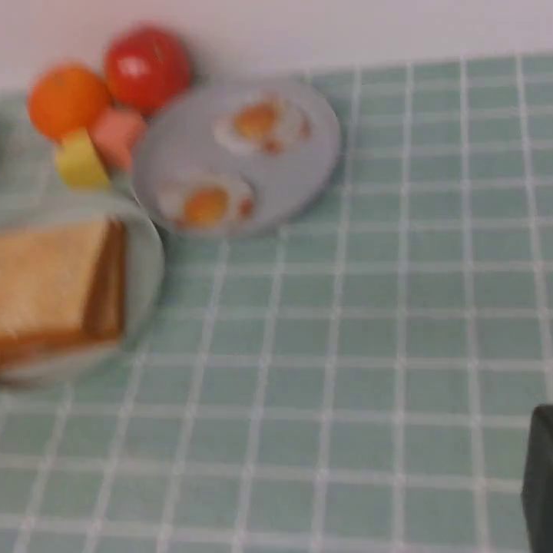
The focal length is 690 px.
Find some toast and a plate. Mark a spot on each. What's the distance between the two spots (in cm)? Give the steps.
Toast: at (23, 304), depth: about 50.2 cm
Plate: at (180, 150), depth: about 62.8 cm
Difference across the image: about 16.3 cm
Depth difference = 62.8 - 50.2 = 12.6 cm
Straight-line distance = sqrt(difference across the image^2 + depth difference^2) = sqrt(16.3^2 + 12.6^2) = 20.6 cm
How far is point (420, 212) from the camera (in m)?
0.545
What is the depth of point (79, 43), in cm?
68.0
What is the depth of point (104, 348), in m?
0.518
